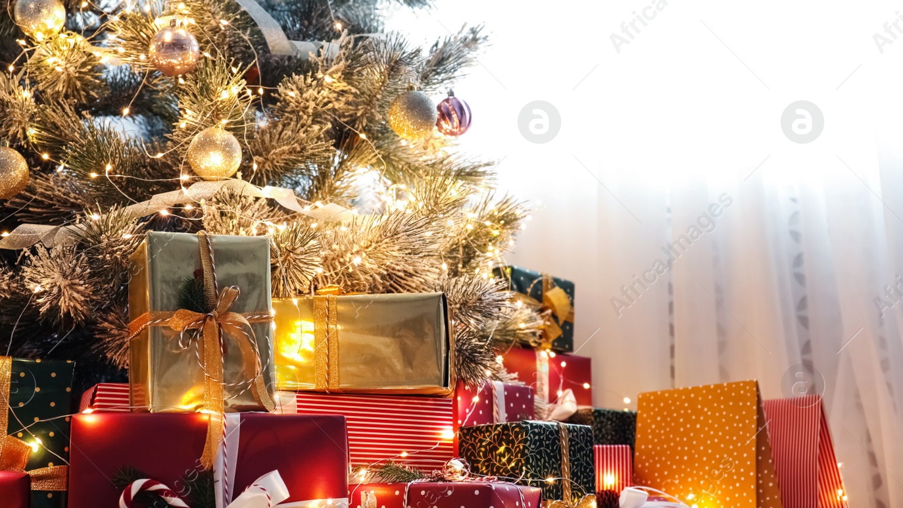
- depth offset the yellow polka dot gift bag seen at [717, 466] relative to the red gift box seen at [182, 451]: 0.37 m.
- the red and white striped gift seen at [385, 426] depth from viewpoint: 1.51 m.
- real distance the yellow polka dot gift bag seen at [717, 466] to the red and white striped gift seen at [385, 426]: 0.45 m.
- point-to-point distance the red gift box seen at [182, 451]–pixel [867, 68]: 1.11 m.
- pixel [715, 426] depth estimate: 1.68 m.
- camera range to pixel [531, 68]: 2.10 m.
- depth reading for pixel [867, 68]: 1.84 m.
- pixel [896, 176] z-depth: 1.80 m.
